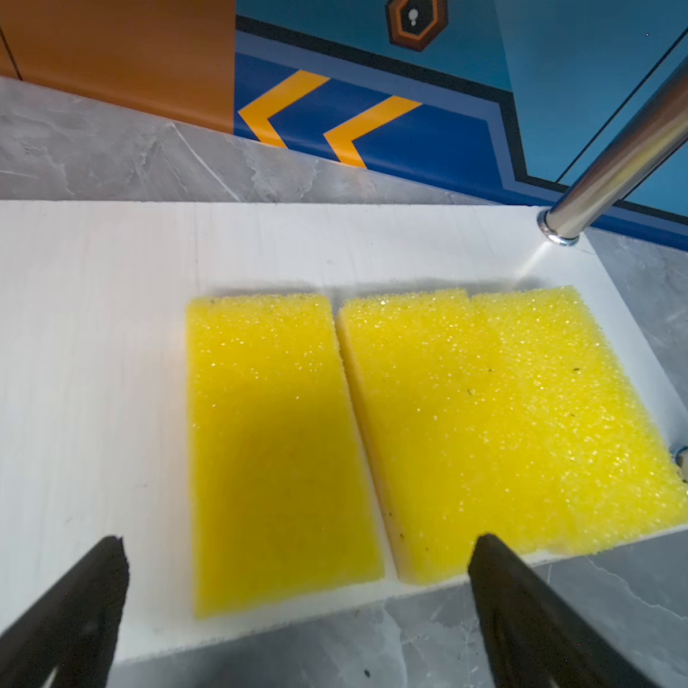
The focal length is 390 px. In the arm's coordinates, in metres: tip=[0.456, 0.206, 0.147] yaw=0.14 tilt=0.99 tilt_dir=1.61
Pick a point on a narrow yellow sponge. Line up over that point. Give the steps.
Narrow yellow sponge: at (281, 492)
Spot straight below the gripper: (279, 559)
Error right in the image ~ 0.000 m
Error up in the image ~ 0.020 m
Image right, in the arm's axes = (cos(yaw), sin(yaw)) = (cos(0.14), sin(0.14)) = (0.990, 0.140)
Image up, in the arm's axes = (-sin(yaw), cos(yaw)) = (-0.140, 0.990)
Move = error right * image right + error up * image up = 0.000 * (0.990, 0.140) + 0.020 * (-0.140, 0.990) = (-0.003, 0.020) m
Target = tip + move = (0.456, 0.206) + (-0.003, 0.020) = (0.453, 0.226) m
Length of the move = sqrt((-0.003)**2 + 0.020**2) = 0.02022 m
Lined up before the move (within 0.02 m)? 0.02022 >= 0.02, so no
